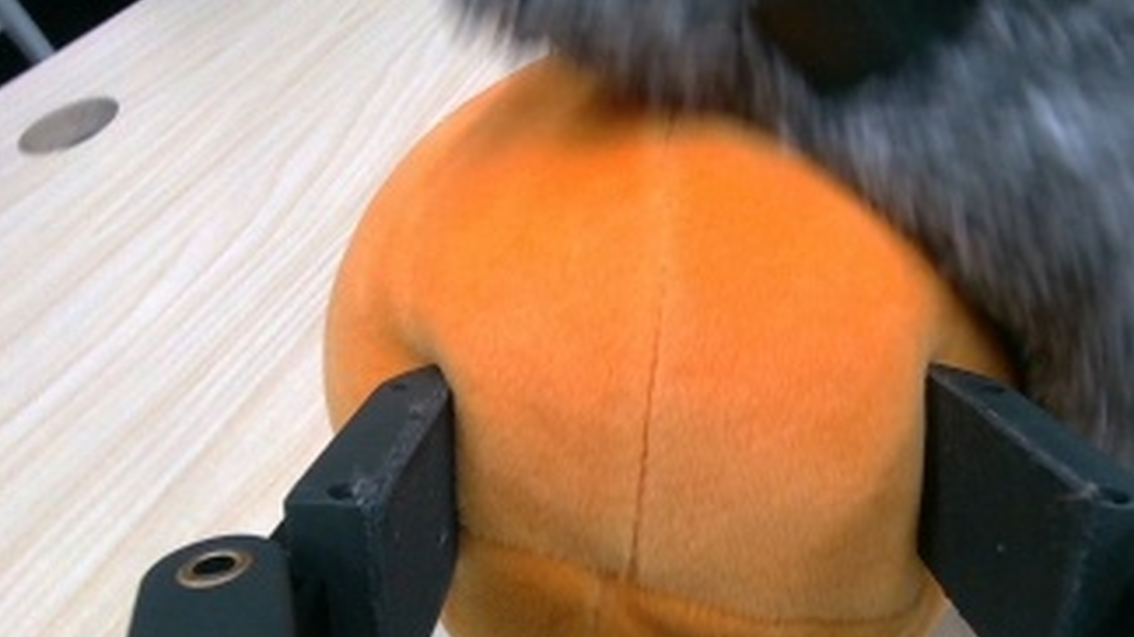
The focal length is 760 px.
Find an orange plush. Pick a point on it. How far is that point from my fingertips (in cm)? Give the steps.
Where the fingertips would meet: pixel (684, 414), depth ≈ 11.4 cm
Orange plush: pixel (684, 323), depth ≈ 7.7 cm
Ahead = object depth - fingertip depth = 7.7 - 11.4 = -3.7 cm
Right of the fingertips ≈ -0.3 cm
Down from the fingertips ≈ -1.2 cm
Distance = √(ahead² + right² + down²) = √((-3.7)² + (-0.3)² + (-1.2)²) = 3.9 cm
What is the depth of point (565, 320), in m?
0.079
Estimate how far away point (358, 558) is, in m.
0.064
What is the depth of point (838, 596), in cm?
8.3
